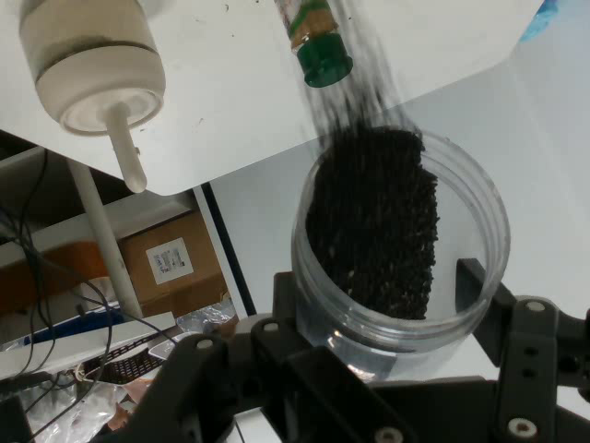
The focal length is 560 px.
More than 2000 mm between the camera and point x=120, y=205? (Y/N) N
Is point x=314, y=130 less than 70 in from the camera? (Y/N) Y
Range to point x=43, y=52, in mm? 346 mm
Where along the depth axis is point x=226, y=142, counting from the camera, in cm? 77.1 cm
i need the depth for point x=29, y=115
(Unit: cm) 50.4 cm
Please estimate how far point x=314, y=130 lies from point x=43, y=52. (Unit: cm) 55.3 cm
